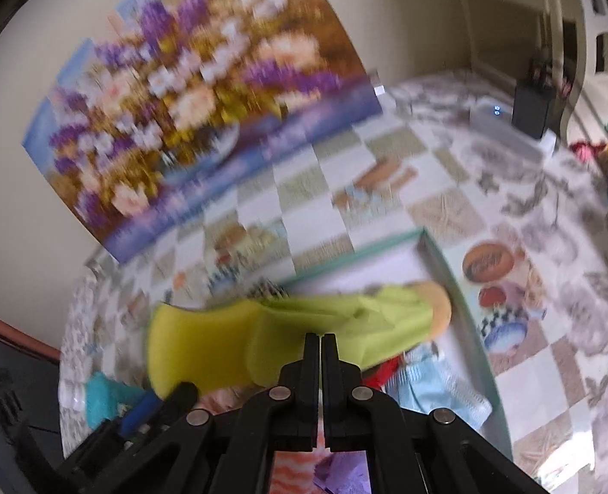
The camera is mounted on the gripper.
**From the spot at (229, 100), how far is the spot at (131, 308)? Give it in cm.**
38.7 centimetres.

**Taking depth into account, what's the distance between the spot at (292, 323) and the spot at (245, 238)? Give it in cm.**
21.4 centimetres.

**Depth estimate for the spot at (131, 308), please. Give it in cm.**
40.0 centimetres.

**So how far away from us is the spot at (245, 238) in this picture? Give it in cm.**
33.7 centimetres.

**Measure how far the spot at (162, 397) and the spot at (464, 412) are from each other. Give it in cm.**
20.2 centimetres.

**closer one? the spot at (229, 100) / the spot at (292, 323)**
The spot at (292, 323).

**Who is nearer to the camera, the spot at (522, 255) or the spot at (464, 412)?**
The spot at (464, 412).

